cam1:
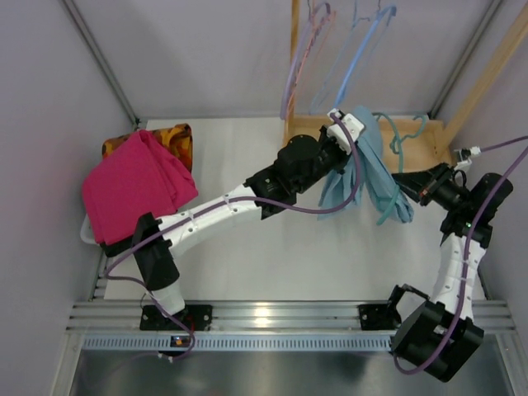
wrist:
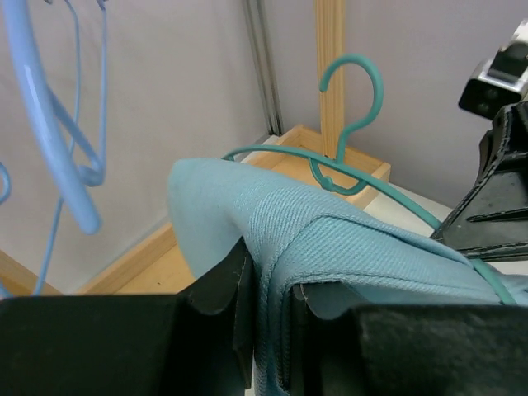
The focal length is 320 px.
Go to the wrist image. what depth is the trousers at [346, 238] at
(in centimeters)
10.4 centimeters
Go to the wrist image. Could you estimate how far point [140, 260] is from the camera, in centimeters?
58.4 centimeters
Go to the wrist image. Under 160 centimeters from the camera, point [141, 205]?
yep
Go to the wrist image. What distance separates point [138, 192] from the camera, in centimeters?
63.0 centimeters
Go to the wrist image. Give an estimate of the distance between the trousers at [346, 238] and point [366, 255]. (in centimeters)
0.8 centimeters
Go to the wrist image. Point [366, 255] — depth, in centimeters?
10.1 centimeters
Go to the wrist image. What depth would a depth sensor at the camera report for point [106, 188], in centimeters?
57.6 centimeters
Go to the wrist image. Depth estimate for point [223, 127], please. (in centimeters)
72.7 centimeters
